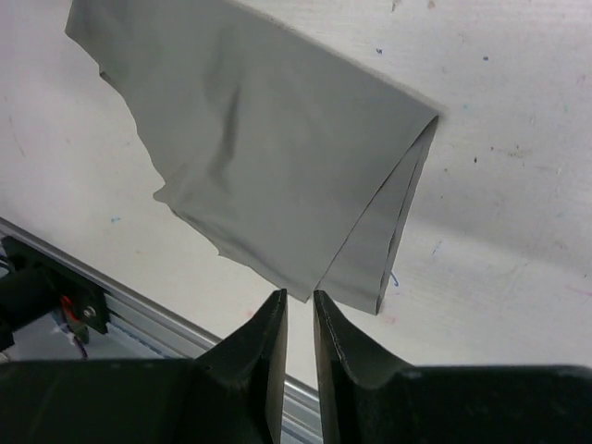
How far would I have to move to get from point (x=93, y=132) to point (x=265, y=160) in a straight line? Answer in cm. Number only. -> 17.5
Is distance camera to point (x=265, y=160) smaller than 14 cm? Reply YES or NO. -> NO
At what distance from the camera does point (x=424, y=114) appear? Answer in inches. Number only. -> 6.5
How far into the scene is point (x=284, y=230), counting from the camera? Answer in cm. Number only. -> 24.0
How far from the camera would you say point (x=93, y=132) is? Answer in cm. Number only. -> 30.2
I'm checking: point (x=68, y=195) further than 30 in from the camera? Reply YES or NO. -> NO
